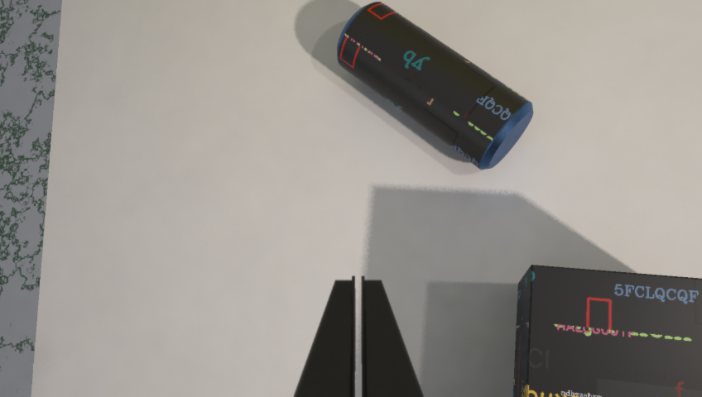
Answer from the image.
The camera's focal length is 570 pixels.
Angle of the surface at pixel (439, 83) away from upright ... 80°
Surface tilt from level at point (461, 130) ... 45°
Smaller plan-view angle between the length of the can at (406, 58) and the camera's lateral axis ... 42°
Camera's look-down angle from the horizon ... 72°
